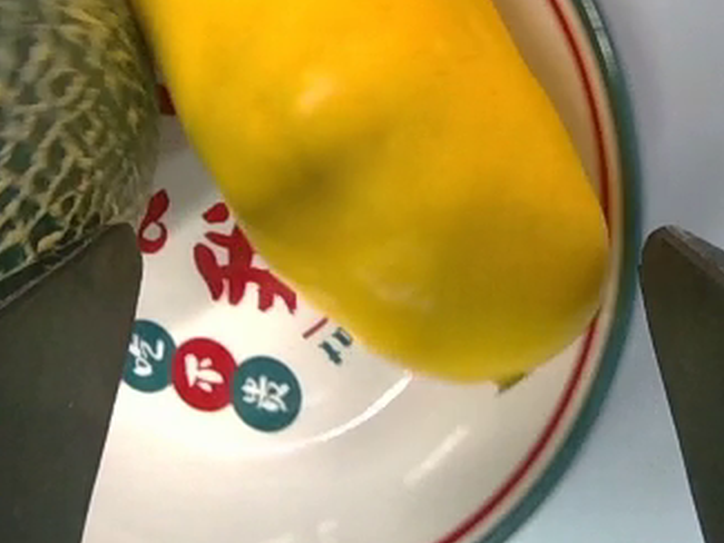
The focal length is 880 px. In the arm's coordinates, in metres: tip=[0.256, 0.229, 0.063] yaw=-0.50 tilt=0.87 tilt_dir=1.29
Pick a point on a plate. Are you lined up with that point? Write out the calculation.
Plate: at (344, 541)
Spot straight below the gripper: (440, 215)
Error right in the picture ≈ -0.020 m
Error up in the picture ≈ -0.071 m
Picture right, in the arm's axes = (cos(yaw), sin(yaw)) = (cos(-0.50), sin(-0.50)) = (0.878, -0.479)
Picture up, in the arm's axes = (-sin(yaw), cos(yaw)) = (0.479, 0.878)
Move = error right × picture right + error up × picture up = -0.020 × (0.878, -0.479) + (-0.071) × (0.479, 0.878) = (-0.052, -0.053) m
Target = tip + move = (0.256, 0.229) + (-0.052, -0.053) = (0.204, 0.176) m
Length of the move = √((-0.052)² + (-0.053)²) = 0.074 m
Lined up (within 0.02 m)? 0.074 ≥ 0.02, so no
